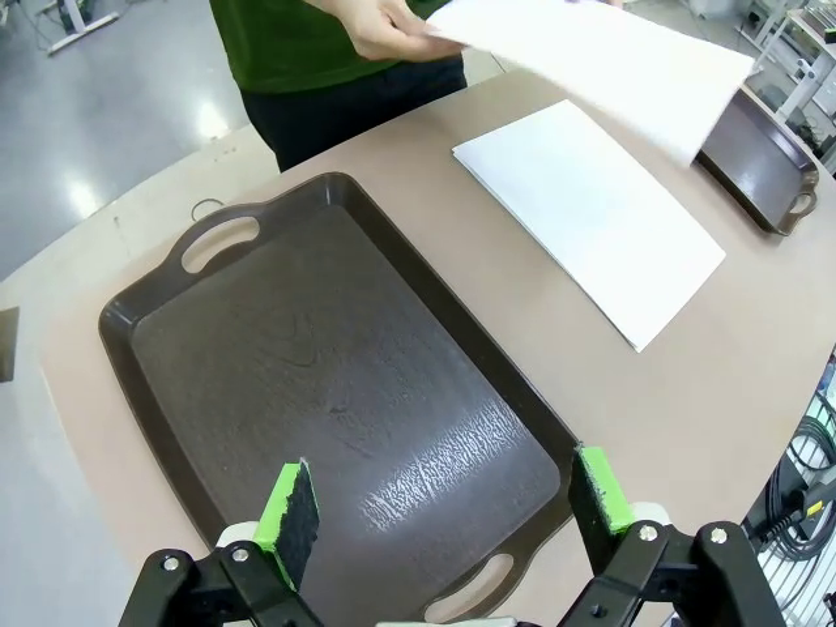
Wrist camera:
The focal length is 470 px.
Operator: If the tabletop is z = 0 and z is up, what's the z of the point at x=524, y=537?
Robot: Measured up from the tabletop, the point at x=524, y=537 is at 0.016 m.
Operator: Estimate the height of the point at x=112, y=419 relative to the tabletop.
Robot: The point at x=112, y=419 is 0.000 m above the tabletop.
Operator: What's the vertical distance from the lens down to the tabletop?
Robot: The lens's height over the tabletop is 0.393 m.
